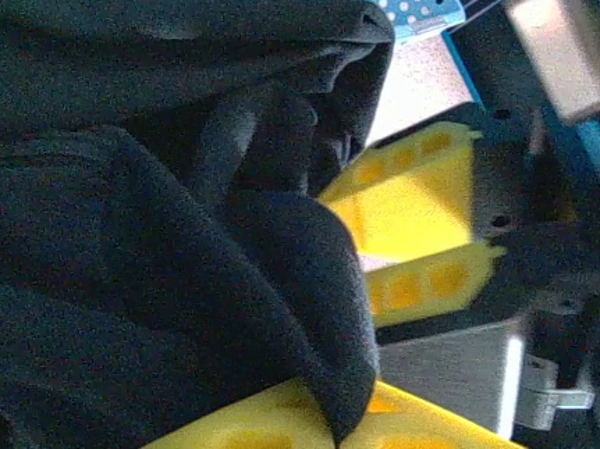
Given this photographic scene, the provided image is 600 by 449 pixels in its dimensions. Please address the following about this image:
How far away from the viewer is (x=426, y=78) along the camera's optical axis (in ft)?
1.90

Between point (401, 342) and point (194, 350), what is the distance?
0.161 ft

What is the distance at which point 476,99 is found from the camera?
675 mm

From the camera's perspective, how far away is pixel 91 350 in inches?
3.93

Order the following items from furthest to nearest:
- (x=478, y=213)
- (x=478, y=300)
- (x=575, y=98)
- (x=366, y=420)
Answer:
(x=478, y=213)
(x=478, y=300)
(x=575, y=98)
(x=366, y=420)

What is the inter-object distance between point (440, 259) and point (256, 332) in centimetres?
6.1

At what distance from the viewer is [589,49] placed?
0.09 meters

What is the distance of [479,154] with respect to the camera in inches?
6.38

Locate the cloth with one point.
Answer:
[66,196]

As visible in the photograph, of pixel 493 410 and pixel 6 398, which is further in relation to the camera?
pixel 493 410

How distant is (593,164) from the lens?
0.444ft

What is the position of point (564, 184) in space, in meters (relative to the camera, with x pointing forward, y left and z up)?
(0.135, -0.068, 0.010)

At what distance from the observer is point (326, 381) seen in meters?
0.08

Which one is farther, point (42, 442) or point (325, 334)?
point (42, 442)

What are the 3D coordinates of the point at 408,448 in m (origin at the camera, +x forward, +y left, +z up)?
(0.071, -0.014, -0.029)

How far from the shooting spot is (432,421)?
2.87 inches

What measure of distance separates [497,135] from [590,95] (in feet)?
0.21
